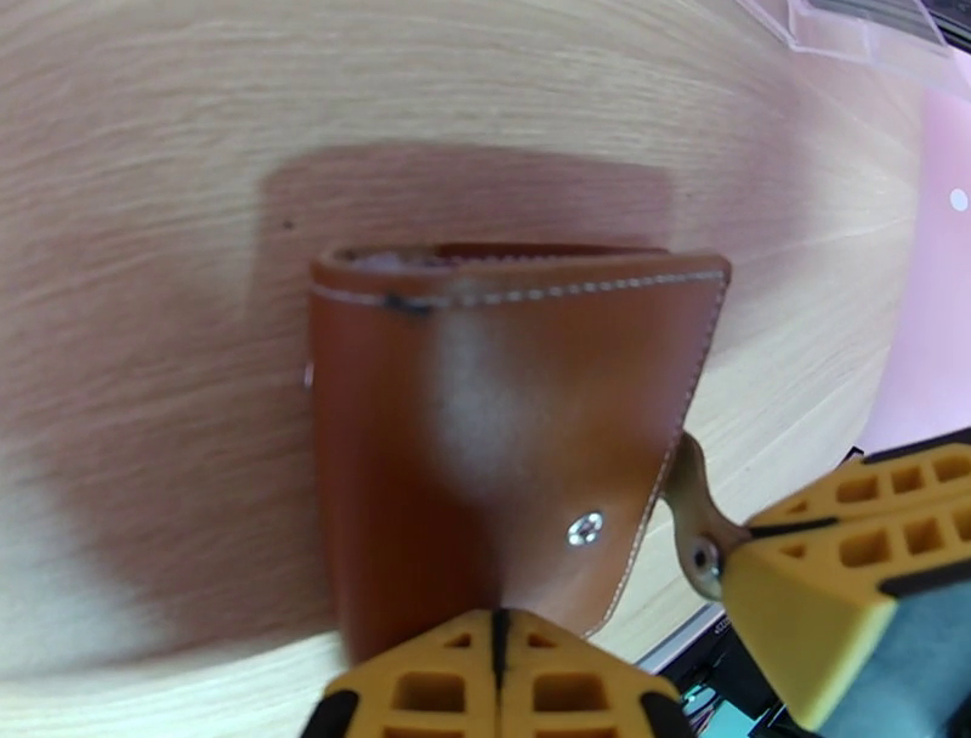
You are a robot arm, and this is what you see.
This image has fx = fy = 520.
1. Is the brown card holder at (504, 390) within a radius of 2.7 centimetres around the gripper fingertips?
No.
